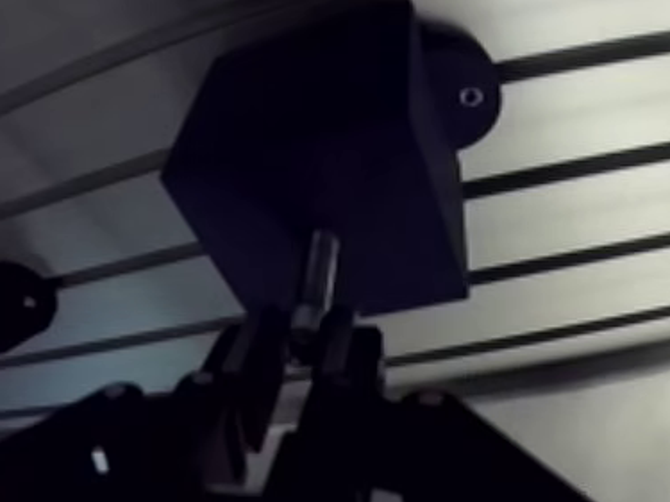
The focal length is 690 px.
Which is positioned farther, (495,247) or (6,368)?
(6,368)

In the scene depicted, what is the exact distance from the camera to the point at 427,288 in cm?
21.3

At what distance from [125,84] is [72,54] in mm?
25

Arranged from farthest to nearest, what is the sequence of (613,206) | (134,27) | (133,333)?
1. (133,333)
2. (613,206)
3. (134,27)

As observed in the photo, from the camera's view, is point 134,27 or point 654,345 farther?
point 654,345

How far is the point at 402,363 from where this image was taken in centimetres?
36.0

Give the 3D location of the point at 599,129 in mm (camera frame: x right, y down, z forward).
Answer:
(101, -48, 248)

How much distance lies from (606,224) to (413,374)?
137 mm

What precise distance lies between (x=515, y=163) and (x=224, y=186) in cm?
12.6

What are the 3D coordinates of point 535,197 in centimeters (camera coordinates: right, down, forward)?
(8.2, -2.2, 27.4)

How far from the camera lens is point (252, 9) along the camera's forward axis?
23.3 centimetres

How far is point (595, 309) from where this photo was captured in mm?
315

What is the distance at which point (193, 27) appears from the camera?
241mm

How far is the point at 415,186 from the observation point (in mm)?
187

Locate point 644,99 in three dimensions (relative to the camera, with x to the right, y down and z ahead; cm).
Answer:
(11.6, -5.9, 23.6)

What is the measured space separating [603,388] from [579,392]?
13 mm

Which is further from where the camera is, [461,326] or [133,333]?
[133,333]

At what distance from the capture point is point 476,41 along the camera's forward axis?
229 millimetres

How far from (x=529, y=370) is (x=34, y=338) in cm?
28.2

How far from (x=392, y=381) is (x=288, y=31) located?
0.677 ft

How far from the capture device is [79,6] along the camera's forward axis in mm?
232

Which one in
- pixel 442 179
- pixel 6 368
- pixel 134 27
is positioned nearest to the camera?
pixel 442 179

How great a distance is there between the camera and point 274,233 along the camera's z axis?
20.2cm
